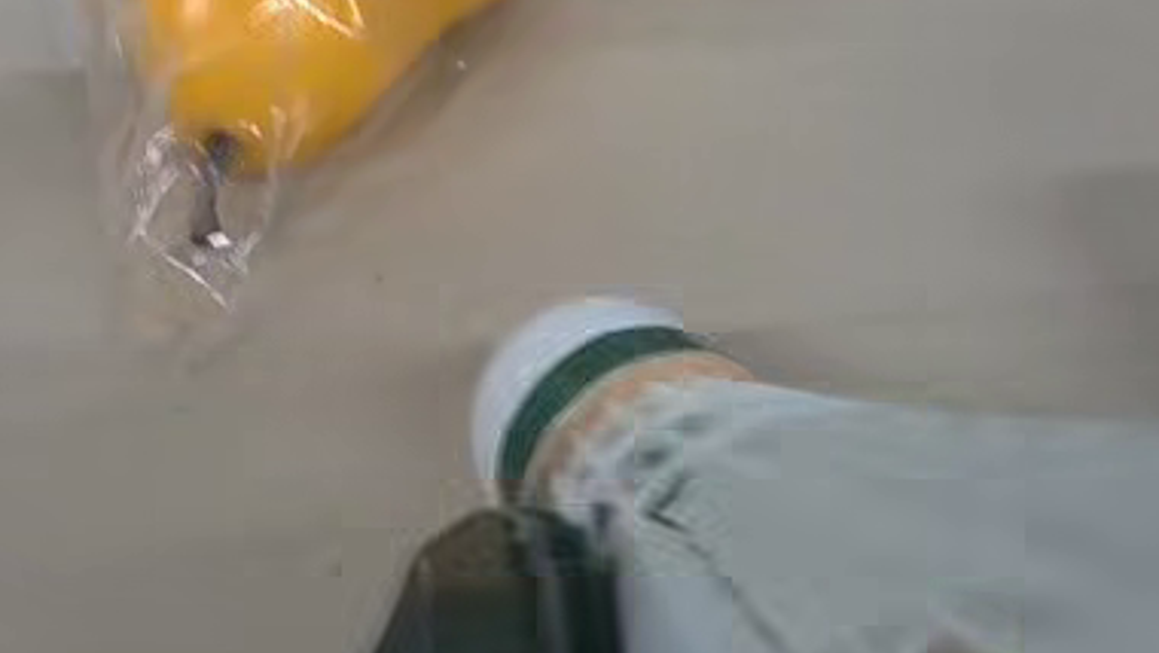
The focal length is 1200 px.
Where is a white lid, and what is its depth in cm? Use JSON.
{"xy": [550, 337], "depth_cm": 12.2}
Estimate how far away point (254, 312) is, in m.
0.159
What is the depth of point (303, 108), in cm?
17.3
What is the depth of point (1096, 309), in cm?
12.9
